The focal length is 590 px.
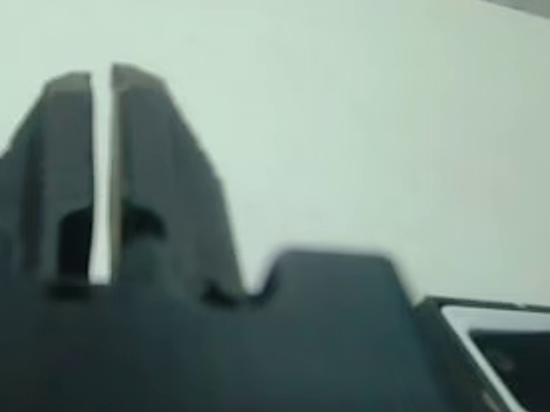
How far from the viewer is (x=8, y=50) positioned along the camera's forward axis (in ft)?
0.816

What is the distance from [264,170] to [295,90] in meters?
0.101

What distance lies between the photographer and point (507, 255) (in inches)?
11.69

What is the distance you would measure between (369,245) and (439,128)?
0.535 feet

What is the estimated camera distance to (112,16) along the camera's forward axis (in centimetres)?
32.8

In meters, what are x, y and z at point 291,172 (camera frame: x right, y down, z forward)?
(0.007, -0.015, 0.275)

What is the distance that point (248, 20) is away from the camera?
0.414 meters

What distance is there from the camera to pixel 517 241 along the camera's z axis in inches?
12.32

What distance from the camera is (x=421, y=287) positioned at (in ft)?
0.810

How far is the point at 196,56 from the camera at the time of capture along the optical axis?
1.090 ft

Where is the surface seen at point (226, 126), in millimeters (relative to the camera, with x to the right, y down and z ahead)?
(-22, -37, 282)

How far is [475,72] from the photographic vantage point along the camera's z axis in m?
0.522

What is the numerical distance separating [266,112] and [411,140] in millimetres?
90

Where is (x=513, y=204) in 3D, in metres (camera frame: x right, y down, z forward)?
(0.116, -0.003, 0.346)

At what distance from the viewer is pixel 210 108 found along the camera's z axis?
28.9 cm
